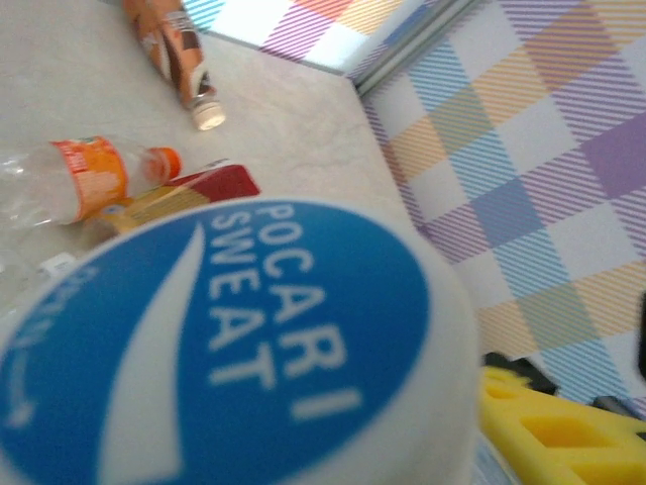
1. Please determine how far apart pixel (392,160) and pixel (292,57) are. Report lengths in cm. Tell me briefly.
About 26.6 cm apart.
2. Would you say the orange-labelled bottle at (91,183) lies more than 40 cm from where the camera is? Yes or no?
no
3. Length of the straight line joining pixel (503,236) and the orange-labelled bottle at (91,183)? Report lengths in cm. Tell me briefly.
Roughly 58.8 cm.
4. What depth would a depth sensor at the camera report for pixel (503,236)? Report lengths in cm. Answer in a sentence.
It's 64.2 cm away.
5. how far apart pixel (381,32) and pixel (350,97)
Report lengths in cm. Tell me briefly.
About 11.4 cm, straight-line.
6. 50 cm — is pixel (392,160) closer than that to the camera? Yes or no?
no
7. Distance from pixel (590,117) to pixel (162,200)? Report lengths in cm. Tell me briefly.
Roughly 57.6 cm.
